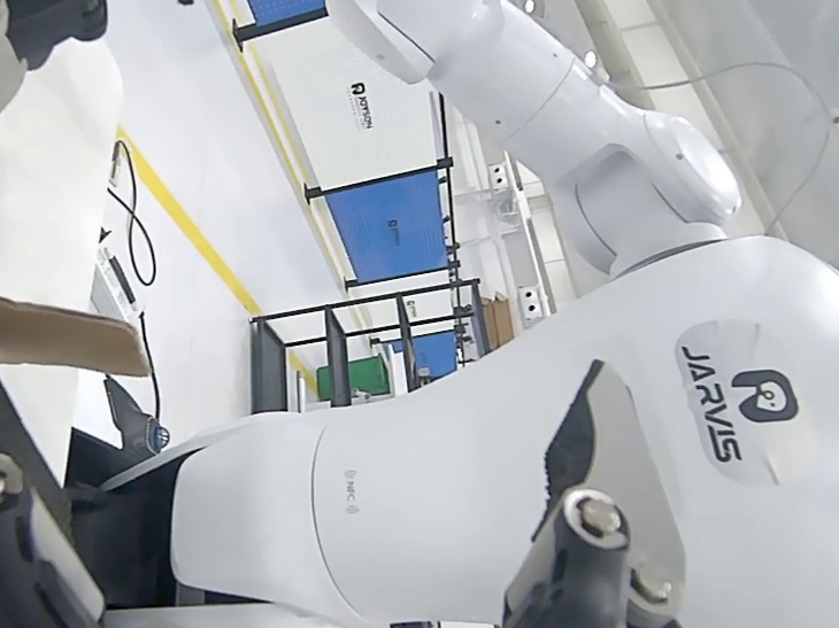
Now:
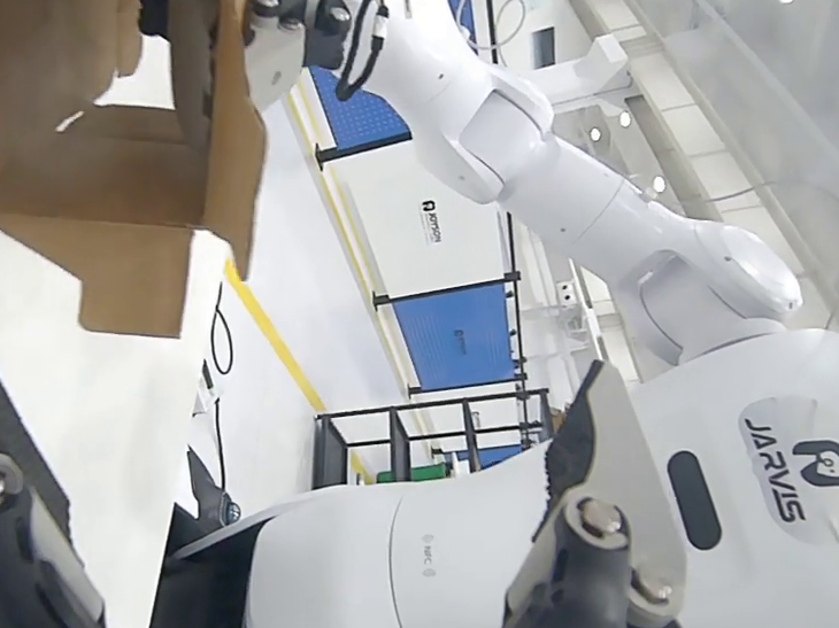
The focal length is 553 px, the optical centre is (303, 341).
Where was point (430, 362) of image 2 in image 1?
[365, 253]
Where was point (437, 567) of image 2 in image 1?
[361, 504]
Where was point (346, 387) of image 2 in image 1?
[280, 286]
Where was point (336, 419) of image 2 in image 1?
[271, 320]
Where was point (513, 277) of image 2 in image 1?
[446, 163]
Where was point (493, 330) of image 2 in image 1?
[427, 217]
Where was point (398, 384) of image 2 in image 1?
[334, 278]
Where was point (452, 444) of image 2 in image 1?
[388, 336]
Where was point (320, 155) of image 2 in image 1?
[238, 33]
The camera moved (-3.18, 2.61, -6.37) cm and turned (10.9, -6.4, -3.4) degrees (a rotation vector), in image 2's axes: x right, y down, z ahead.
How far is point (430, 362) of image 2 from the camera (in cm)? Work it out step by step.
Same point in image 1: (365, 253)
Lens distortion: small
Without the rotation = (365, 253) rotated by (-10.9, 6.4, 3.4) degrees = (430, 364)
Parallax in y = 364 − 362 = 2 px, too small to triangulate
Estimated depth ≈ 437.2 cm
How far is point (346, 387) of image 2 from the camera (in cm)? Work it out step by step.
Same point in image 1: (280, 286)
Lens distortion: small
Without the rotation = (280, 286) rotated by (-10.9, 6.4, 3.4) degrees = (342, 392)
Parallax in y = 392 − 387 = 5 px, too small to triangulate
Estimated depth ≈ 329.3 cm
